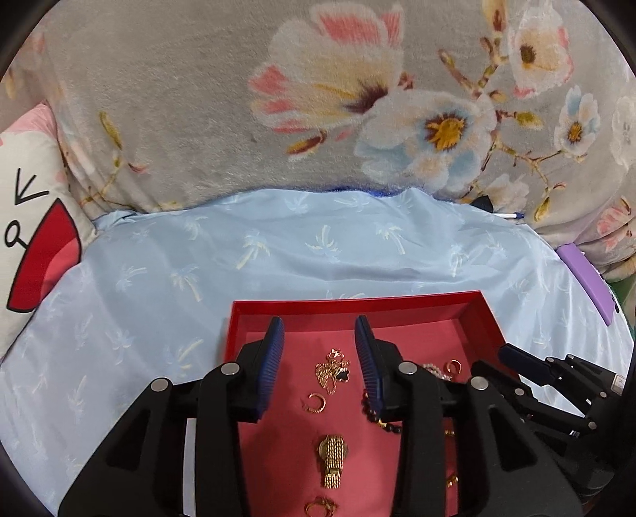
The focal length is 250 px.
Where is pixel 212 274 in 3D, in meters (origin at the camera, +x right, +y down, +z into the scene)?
(-0.118, 0.018, 0.254)

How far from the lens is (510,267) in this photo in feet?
0.93

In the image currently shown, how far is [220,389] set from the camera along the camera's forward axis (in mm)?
65

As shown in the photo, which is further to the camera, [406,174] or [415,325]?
[406,174]

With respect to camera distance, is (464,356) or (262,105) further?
(262,105)

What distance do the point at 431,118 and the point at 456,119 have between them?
3.9 cm

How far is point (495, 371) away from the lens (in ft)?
0.39

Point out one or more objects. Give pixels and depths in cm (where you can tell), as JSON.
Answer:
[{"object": "black clover charm", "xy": [342, 376], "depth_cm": 19.5}, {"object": "pale blue palm-print sheet", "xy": [278, 255], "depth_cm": 27.8}, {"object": "cartoon pillow", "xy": [32, 223]}, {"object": "grey floral blanket", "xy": [318, 100], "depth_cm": 24.7}, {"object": "gold band", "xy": [333, 457]}, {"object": "red tray", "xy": [358, 302], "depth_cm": 20.2}]

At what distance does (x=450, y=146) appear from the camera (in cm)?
29.8

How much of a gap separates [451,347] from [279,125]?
325 millimetres

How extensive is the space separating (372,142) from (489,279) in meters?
0.25

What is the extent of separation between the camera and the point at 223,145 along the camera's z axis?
11.23 inches

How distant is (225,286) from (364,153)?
25.1cm

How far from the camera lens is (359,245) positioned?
0.938ft

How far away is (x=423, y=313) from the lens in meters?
0.22

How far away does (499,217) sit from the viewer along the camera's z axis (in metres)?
0.35

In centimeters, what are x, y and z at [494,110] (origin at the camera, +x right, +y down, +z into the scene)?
(25.2, -21.1, 23.2)

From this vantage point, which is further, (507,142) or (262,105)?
(507,142)
